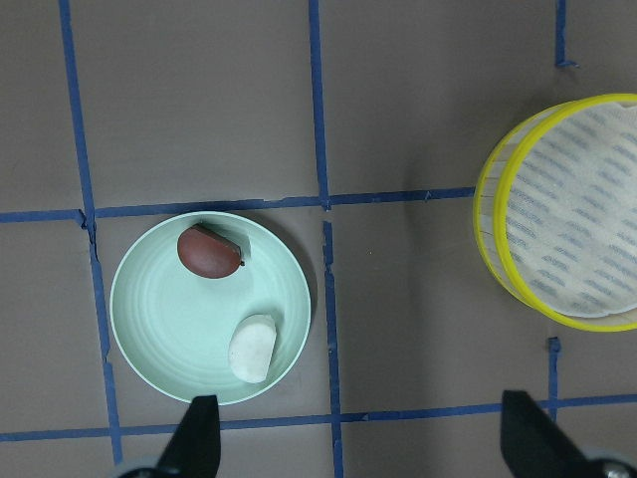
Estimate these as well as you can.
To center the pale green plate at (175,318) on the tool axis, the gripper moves 16.9 cm to the left and 6.1 cm down.
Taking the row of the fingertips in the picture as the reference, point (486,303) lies above it.
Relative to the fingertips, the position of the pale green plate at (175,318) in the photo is higher.
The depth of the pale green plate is 48.8 cm.
